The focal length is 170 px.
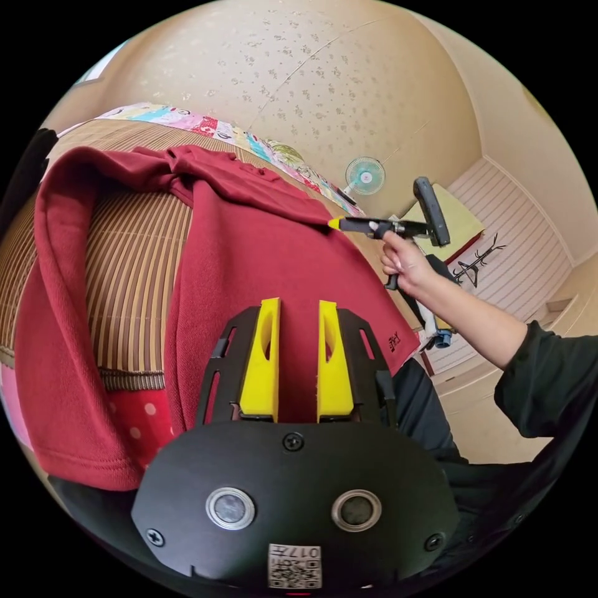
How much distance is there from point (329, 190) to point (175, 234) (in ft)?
5.33

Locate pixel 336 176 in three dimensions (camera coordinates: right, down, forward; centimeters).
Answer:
(42.9, -158.0, 179.8)

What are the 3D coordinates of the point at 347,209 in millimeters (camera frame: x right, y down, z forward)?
(383, -803, 1324)

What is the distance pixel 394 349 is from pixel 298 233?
0.36 meters

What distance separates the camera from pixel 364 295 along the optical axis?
40.8 centimetres

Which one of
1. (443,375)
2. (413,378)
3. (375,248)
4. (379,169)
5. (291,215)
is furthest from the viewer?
(443,375)

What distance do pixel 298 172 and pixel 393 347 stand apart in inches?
55.54

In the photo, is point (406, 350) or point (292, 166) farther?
point (292, 166)

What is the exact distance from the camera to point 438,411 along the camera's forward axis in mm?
418

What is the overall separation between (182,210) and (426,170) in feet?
10.81

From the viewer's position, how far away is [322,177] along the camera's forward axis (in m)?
1.73

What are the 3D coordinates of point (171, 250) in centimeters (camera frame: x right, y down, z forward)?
(-16.5, -7.0, 18.0)

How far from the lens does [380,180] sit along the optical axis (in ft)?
5.08

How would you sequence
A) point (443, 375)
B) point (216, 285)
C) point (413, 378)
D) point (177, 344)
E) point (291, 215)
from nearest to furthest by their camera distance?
point (177, 344) < point (216, 285) < point (291, 215) < point (413, 378) < point (443, 375)

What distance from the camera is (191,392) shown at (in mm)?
108

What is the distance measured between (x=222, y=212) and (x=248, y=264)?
0.368 feet

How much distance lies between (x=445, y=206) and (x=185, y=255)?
11.165 ft

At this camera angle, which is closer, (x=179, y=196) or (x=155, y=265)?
(x=155, y=265)

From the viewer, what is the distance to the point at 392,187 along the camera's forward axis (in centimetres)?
208.6

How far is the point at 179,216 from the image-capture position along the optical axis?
0.707 feet

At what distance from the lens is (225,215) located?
0.831 feet

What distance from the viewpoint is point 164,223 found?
0.630 feet

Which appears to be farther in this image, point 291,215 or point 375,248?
point 375,248
